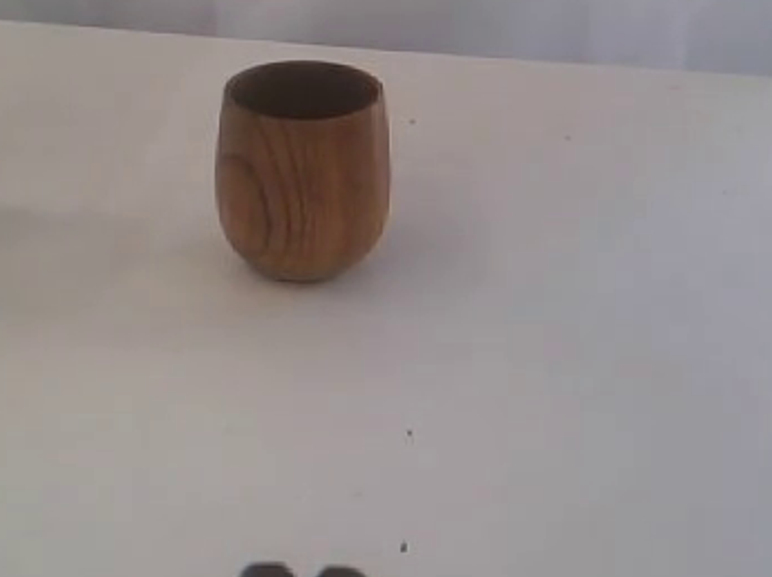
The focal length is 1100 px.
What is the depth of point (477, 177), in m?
0.591
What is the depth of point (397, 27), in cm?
77.5
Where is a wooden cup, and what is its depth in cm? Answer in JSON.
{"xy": [305, 168], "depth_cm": 46.9}
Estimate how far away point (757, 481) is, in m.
0.397
